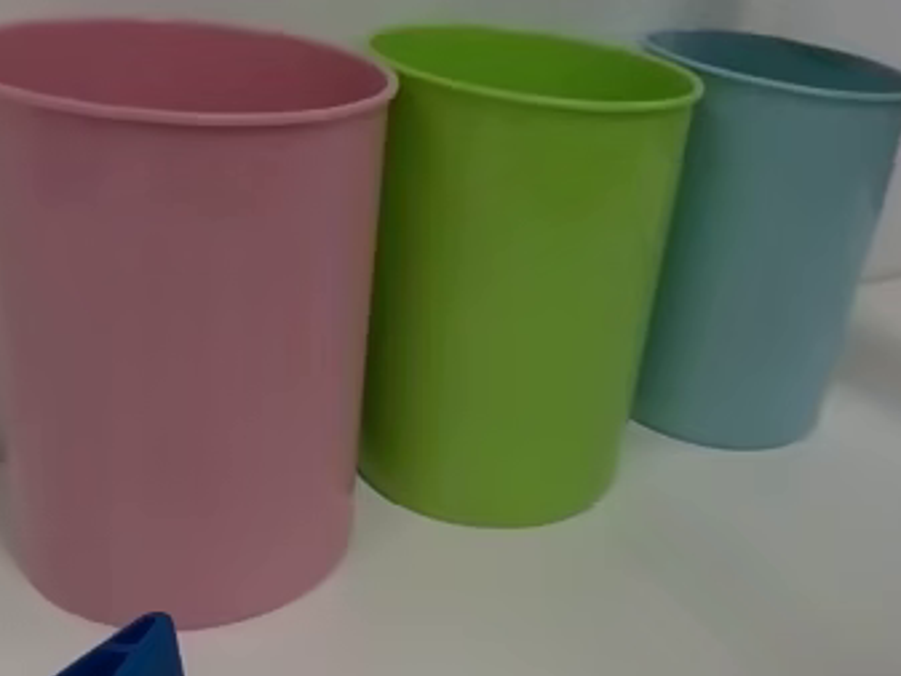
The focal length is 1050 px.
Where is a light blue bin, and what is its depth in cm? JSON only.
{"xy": [784, 177], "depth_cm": 53.1}
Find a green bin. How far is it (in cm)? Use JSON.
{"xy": [522, 231], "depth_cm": 44.8}
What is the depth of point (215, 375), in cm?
38.0
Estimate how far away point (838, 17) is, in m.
0.746
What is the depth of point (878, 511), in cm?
56.5
